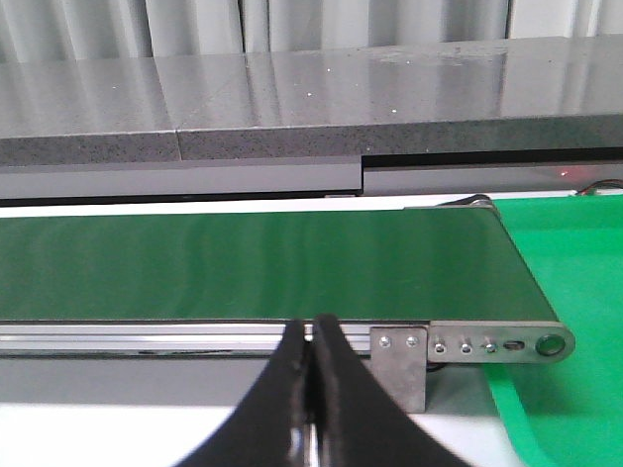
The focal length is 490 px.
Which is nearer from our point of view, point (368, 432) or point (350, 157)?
point (368, 432)

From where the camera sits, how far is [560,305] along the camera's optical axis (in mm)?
404

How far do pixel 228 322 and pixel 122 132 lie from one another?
14.80 inches

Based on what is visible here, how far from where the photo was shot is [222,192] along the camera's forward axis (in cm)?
62.4

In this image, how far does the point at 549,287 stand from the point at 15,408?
1.388 ft

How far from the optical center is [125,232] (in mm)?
411

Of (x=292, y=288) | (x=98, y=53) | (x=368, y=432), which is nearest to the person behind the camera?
(x=368, y=432)

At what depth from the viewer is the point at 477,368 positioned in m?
0.35

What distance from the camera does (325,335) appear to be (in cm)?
10.2

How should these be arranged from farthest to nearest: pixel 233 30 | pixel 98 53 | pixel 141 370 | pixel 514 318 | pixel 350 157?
pixel 98 53
pixel 233 30
pixel 350 157
pixel 141 370
pixel 514 318

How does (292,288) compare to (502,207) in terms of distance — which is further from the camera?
(502,207)

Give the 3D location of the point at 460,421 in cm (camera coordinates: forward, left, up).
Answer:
(31.2, -9.3, -11.8)

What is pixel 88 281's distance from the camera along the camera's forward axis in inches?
13.65

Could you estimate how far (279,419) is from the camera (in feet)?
0.24

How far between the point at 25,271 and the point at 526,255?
1.410 ft

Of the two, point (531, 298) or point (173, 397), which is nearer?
point (531, 298)

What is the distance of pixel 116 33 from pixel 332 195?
2.613ft

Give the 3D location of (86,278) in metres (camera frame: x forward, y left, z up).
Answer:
(0.351, 0.161, -0.032)

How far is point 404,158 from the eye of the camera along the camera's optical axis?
604 mm

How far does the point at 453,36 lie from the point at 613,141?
0.66 metres

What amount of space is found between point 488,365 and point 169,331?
0.20 metres

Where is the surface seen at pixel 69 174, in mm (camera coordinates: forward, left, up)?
(614, 304, 74)

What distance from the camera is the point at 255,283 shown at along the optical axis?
334 mm
